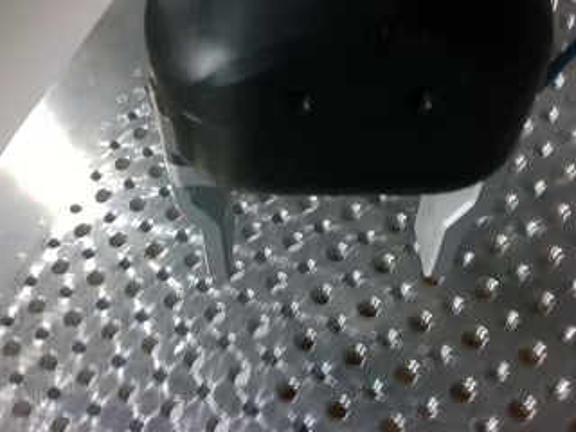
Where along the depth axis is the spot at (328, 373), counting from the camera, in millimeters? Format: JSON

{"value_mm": 212}

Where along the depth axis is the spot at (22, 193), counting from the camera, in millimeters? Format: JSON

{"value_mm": 284}

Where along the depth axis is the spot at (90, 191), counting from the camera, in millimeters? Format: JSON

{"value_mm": 278}

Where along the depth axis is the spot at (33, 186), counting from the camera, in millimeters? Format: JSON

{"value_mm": 286}

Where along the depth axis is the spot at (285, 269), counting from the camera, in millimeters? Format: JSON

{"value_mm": 236}

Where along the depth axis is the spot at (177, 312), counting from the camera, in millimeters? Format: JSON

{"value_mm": 237}

